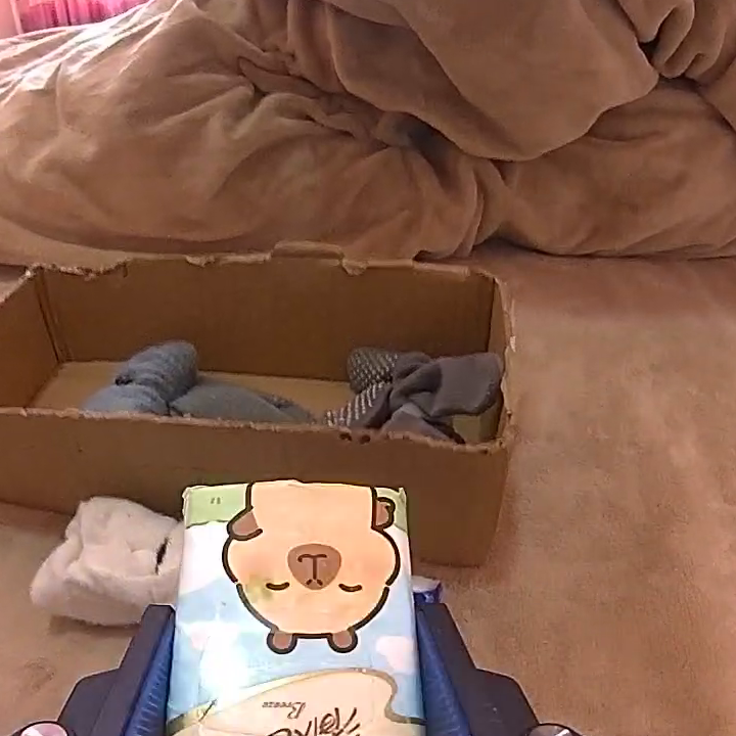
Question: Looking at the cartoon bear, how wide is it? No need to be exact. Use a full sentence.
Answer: To grasp the cartoon bear, the gripper must open about 33 millimetres.

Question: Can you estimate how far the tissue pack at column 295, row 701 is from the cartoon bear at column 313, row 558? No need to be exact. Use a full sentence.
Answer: The cartoon bear at column 313, row 558 and the tissue pack at column 295, row 701 sit about 28 millimetres from each other.

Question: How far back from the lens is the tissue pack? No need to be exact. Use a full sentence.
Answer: Relative to the camera, the tissue pack sits at a depth of 101 millimetres.

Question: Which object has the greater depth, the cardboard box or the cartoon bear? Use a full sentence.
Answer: Out of the cardboard box and the cartoon bear, the one further from the camera is the cardboard box.

